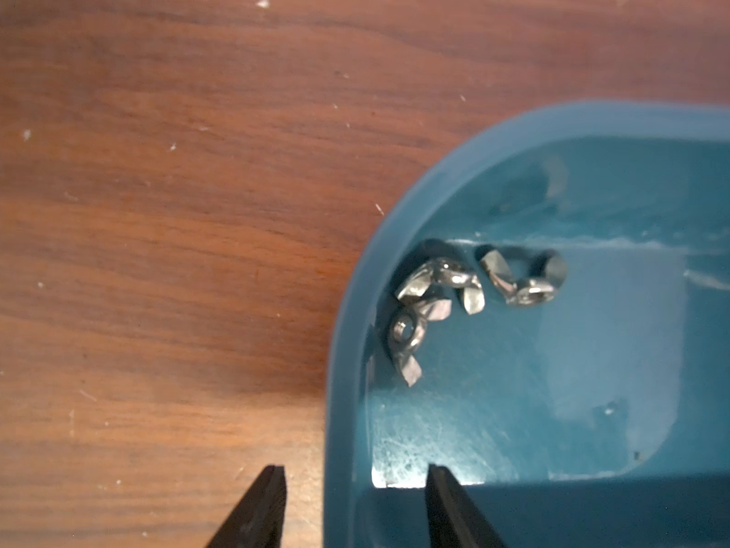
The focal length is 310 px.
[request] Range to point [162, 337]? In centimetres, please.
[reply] 11.1 centimetres or so.
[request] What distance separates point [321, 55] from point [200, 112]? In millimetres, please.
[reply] The distance is about 48 millimetres.
